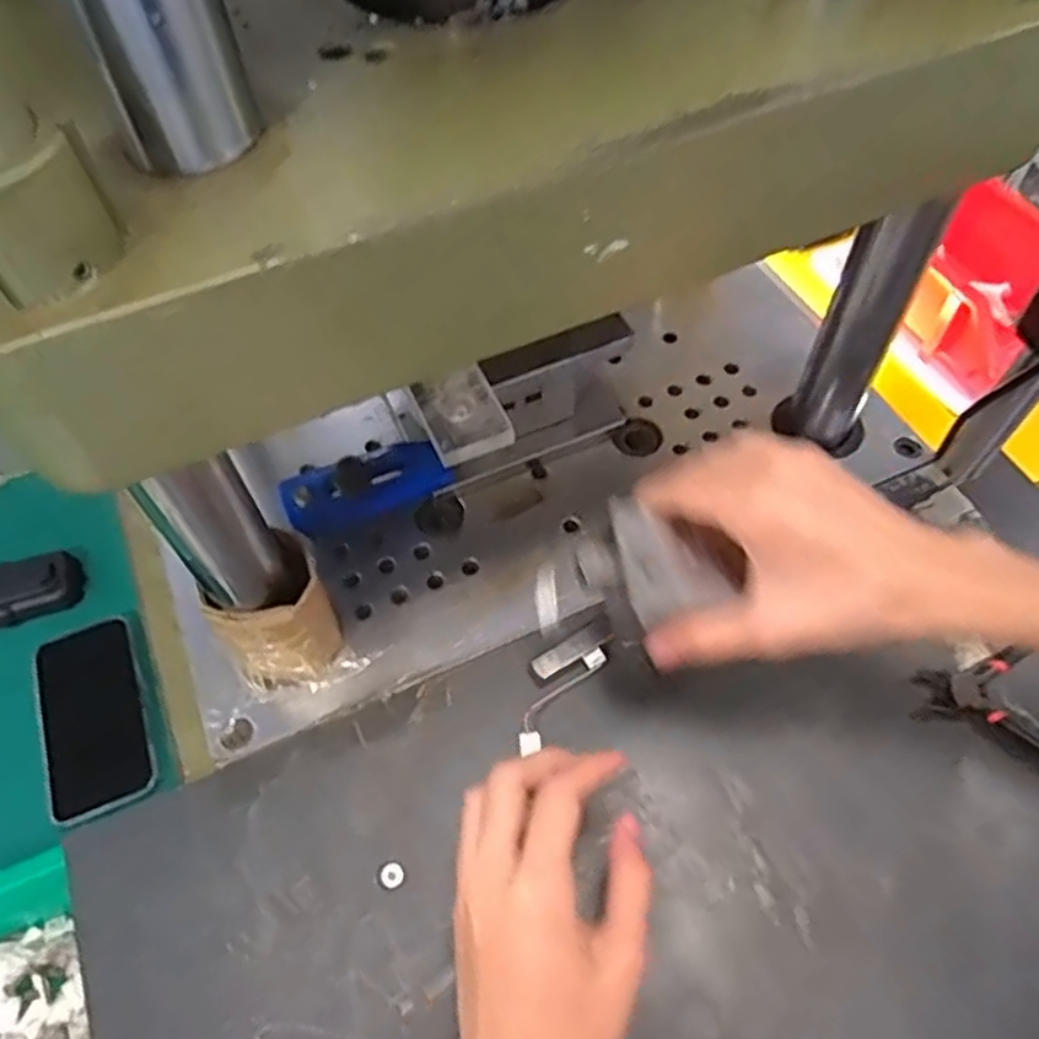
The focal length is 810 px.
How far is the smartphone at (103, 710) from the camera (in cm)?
58.5
